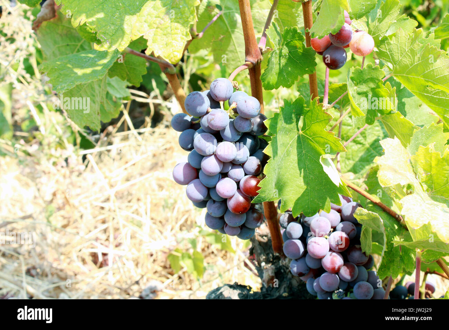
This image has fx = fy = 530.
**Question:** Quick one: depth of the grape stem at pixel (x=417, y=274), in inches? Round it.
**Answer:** 16 inches

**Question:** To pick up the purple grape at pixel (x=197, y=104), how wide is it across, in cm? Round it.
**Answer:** 2 centimeters

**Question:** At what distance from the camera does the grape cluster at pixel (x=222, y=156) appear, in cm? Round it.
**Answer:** 39 centimeters

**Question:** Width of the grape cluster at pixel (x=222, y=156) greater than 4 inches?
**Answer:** No

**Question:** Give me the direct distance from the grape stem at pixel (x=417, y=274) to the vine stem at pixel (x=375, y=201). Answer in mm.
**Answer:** 66 millimeters

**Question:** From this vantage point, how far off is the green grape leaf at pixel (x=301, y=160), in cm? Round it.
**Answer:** 40 centimeters

